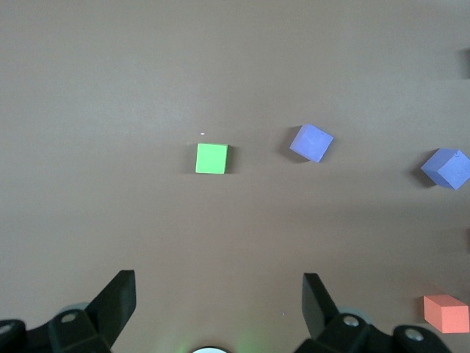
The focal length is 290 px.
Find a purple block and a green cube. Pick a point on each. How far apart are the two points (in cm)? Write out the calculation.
Purple block: pixel (312, 141), depth ≈ 58.1 cm
Green cube: pixel (211, 161), depth ≈ 60.4 cm
Difference across the image ≈ 21.3 cm
Depth difference = 60.4 − 58.1 = 2.3 cm
Total distance = √(difference across the image² + depth difference²) = √(21.3² + 2.3²) = 21.4 cm
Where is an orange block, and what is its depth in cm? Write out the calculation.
Location: (446, 312)
Edges: (446, 295), (446, 332)
Apparent span = 332 − 295 = 37 px
Actual span ≈ 8.6 cm
Distance from the camera = focal length × actual span ÷ apparent span = 290 × 8.6 ÷ 37 = 67.4 cm
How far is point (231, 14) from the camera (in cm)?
60.4
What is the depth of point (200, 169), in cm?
60.7
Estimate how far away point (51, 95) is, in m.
0.63
